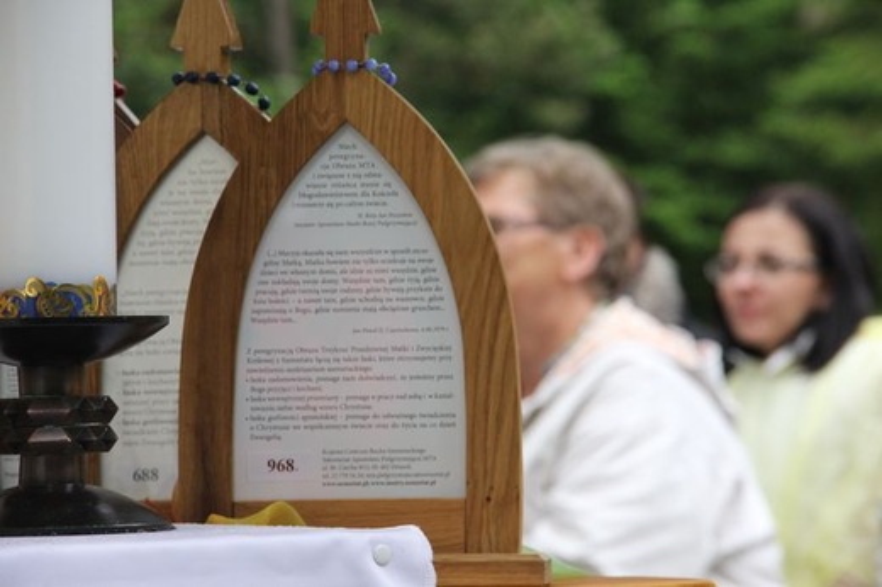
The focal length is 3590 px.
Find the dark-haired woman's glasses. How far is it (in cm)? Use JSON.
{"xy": [755, 267], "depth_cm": 463.6}
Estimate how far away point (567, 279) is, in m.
3.968
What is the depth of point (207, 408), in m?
2.123
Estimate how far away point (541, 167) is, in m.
3.911
